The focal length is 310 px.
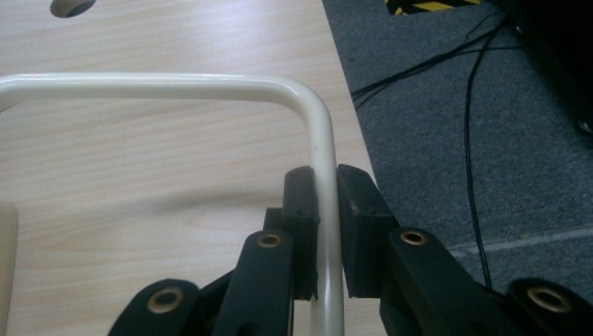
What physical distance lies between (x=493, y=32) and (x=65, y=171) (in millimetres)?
1285

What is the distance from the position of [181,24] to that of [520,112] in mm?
1012

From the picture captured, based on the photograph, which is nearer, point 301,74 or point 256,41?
point 301,74

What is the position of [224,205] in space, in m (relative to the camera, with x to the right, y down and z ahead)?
(-0.048, 0.025, 0.205)

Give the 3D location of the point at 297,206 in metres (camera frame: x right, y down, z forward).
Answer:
(0.000, 0.010, 0.080)

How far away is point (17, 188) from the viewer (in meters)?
0.226

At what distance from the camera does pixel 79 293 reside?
0.189 meters

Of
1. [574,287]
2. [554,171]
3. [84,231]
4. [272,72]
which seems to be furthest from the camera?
[554,171]

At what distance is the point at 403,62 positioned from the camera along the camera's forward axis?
3.407 feet

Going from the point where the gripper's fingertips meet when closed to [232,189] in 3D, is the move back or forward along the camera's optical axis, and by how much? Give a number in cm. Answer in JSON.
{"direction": "forward", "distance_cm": 9.7}

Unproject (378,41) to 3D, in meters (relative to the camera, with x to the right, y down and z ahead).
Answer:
(0.294, -0.456, 1.087)

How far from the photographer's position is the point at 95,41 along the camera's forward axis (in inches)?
11.39

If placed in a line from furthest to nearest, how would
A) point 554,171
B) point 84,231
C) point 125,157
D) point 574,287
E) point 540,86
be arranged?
point 540,86 > point 554,171 > point 574,287 > point 125,157 > point 84,231

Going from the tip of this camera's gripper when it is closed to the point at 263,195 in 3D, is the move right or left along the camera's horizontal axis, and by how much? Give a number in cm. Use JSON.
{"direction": "left", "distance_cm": 3.1}

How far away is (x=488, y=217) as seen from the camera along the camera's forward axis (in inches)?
31.16

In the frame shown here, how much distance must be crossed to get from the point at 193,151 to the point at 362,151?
12.3cm

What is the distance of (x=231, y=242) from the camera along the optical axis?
0.194m

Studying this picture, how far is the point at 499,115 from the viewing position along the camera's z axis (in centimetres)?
92.0

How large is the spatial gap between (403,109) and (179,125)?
0.854 meters

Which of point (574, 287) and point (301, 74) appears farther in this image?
point (574, 287)

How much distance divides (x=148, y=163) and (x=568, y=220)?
3.220 ft

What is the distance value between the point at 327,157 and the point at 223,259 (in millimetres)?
121

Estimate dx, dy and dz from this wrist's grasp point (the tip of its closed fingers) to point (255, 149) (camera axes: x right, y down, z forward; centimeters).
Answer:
(-3.9, -2.1, 10.9)

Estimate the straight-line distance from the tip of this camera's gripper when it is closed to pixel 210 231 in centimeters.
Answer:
11.3

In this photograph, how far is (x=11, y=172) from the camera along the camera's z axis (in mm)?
232

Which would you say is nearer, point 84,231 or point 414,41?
point 84,231

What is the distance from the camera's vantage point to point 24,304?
0.620ft
